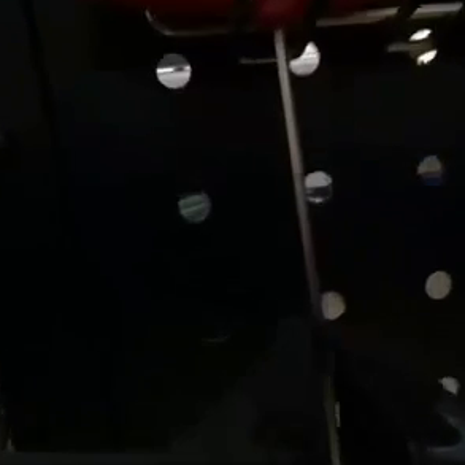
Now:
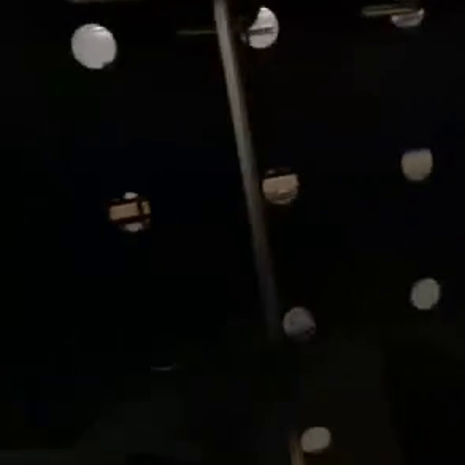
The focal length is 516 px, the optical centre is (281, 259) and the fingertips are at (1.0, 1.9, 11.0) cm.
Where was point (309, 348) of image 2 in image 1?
[335, 332]
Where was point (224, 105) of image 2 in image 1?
[275, 122]
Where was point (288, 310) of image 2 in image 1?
[325, 294]
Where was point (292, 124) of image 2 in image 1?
[331, 137]
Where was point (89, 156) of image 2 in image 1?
[166, 160]
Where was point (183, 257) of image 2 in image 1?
[236, 245]
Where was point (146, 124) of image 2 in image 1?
[213, 135]
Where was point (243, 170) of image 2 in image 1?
[294, 177]
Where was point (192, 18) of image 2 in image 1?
[252, 50]
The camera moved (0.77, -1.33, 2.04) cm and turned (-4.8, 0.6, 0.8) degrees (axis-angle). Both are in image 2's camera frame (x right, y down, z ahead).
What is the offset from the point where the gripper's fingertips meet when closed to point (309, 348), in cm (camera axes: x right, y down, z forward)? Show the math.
Match in image 1: (335, 332)
Lens distortion: small
With the camera's turn undone = (335, 332) rotated by (4.8, -0.6, -0.8) degrees = (330, 288)
Parallax in y = 288 - 348 = -60 px
Pixels from centre = 288 - 259 = 29 px
Depth = (focal length * move down - pixels from centre * move ahead) / parallax = (516 * (-1.33) - 29 * 2.04) / (-60) = (-686.28 - 59.16) / (-60) = -745.44 / (-60) = 12.4 cm
Right of the camera = (x - centre x) * depth / focal length = (309 - 281) * 12.4 / 516 = 0.7 cm
Down from the camera = (y - centre y) * depth / focal length = (348 - 259) * 12.4 / 516 = 2.1 cm
Offset = (right, down, depth) - fingertips = (0.7, 2.1, 12.4) - (1.0, 1.9, 11.0) = (-0.3, 0.2, 1.4) cm
Between the fingers? maybe
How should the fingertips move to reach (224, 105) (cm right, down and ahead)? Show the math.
Match in image 1: (275, 122)
Lens distortion: small
With the camera's turn undone = (275, 122) rotated by (4.8, -0.6, -0.8) degrees = (267, 75)
Parallax in x = 267 - 224 = 43 px
Pixels from centre = 267 - 281 = -14 px
Depth = (focal length * move right - pixels from centre * move ahead) / parallax = (516 * 0.77 - (-14) * 2.04) / 43 = (397.32 - (-28.56)) / 43 = 425.88 / 43 = 9.9 cm
Right of the camera = (x - centre x) * depth / focal length = (224 - 281) * 9.9 / 516 = -1.1 cm
Down from the camera = (y - centre y) * depth / focal length = (105 - 259) * 9.9 / 516 = -3.0 cm
Offset = (right, down, depth) - fingertips = (-1.1, -3.0, 9.9) - (1.0, 1.9, 11.0) = (-2.1, -4.9, -1.1) cm
Between the fingers? no
